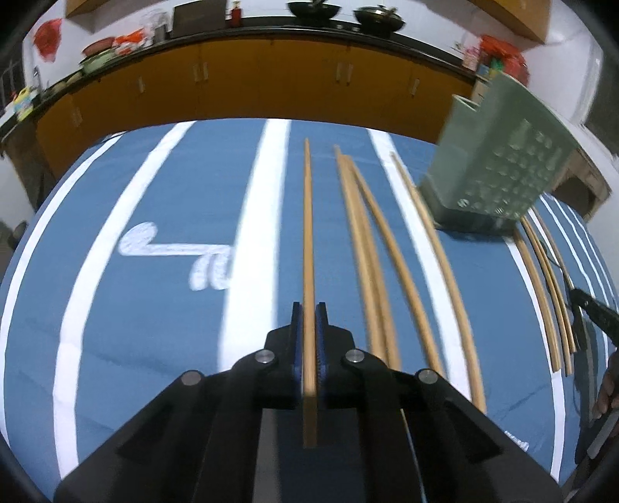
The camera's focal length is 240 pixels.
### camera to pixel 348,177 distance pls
207 mm.

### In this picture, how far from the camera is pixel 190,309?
123 mm.

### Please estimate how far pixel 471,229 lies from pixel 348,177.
129 mm.

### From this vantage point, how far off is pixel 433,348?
120 mm.

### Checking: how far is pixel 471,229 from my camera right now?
188 mm.

